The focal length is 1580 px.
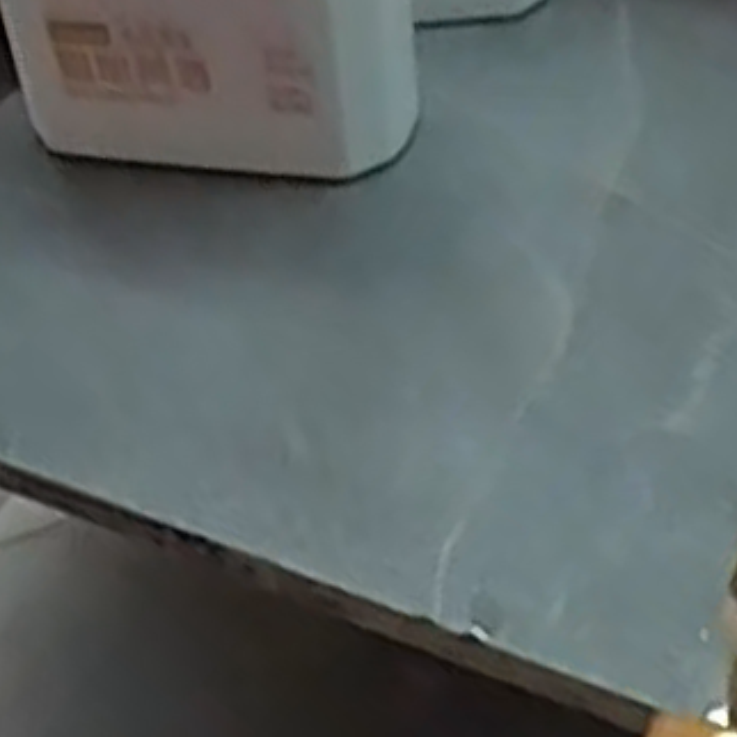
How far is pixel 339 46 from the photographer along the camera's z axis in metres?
0.410

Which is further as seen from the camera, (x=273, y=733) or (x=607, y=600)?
(x=273, y=733)

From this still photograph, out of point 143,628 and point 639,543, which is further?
point 143,628

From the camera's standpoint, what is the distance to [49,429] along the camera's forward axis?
38.5cm

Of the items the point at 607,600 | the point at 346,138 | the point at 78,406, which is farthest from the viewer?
the point at 346,138

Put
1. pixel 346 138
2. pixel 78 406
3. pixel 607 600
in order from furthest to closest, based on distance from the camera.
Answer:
pixel 346 138
pixel 78 406
pixel 607 600

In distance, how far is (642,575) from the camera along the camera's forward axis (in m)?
0.343

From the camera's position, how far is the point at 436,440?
37.1 centimetres

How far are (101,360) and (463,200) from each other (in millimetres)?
109

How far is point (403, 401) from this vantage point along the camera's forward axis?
381mm

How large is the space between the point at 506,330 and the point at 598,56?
12.6 cm

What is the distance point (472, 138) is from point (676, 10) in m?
0.089

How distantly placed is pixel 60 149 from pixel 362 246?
0.311 ft

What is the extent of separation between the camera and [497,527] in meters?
0.354

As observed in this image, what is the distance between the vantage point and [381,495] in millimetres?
362

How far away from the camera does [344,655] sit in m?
0.491

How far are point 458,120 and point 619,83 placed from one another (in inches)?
1.96

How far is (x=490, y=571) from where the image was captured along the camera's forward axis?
0.344 meters

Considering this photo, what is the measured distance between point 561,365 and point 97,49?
0.503 ft

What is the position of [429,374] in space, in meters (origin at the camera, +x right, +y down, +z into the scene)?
(0.015, 0.001, 0.386)

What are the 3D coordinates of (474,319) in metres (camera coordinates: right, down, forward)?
(0.027, -0.012, 0.399)

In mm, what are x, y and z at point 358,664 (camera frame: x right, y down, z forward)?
(-3, 90, 492)

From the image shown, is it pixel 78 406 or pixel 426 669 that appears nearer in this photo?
pixel 78 406
